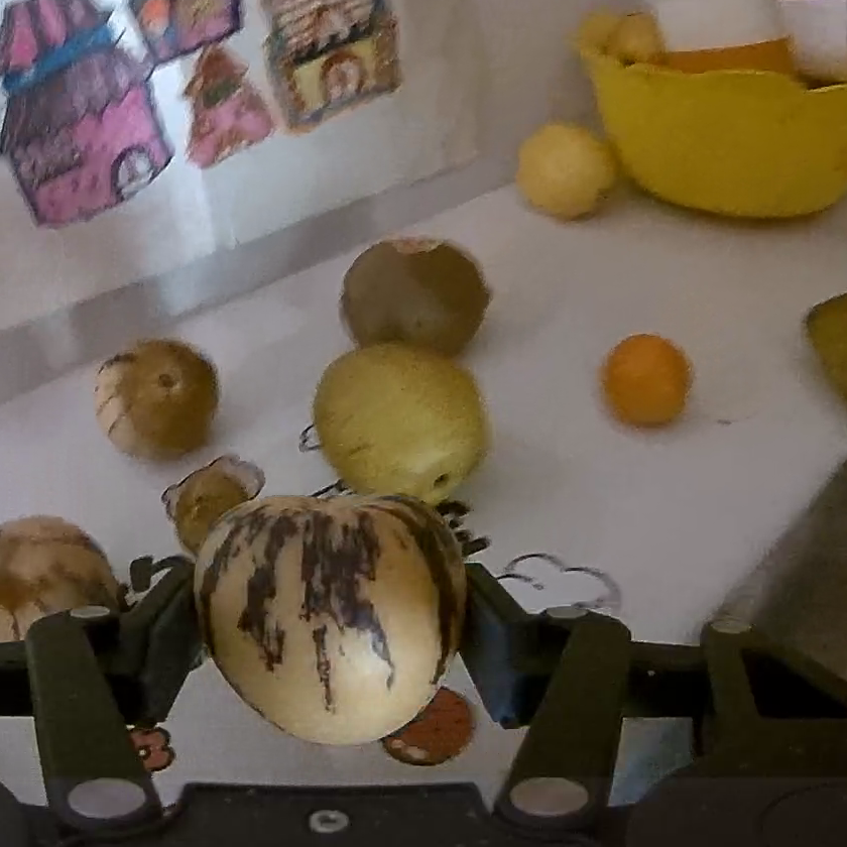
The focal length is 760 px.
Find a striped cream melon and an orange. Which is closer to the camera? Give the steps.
Striped cream melon: at (329, 608), depth ≈ 11.2 cm
Orange: at (642, 375), depth ≈ 25.9 cm
Depths: 11.2 < 25.9
Closer: striped cream melon
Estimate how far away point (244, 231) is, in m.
0.381
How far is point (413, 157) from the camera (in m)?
0.423
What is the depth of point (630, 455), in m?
0.261
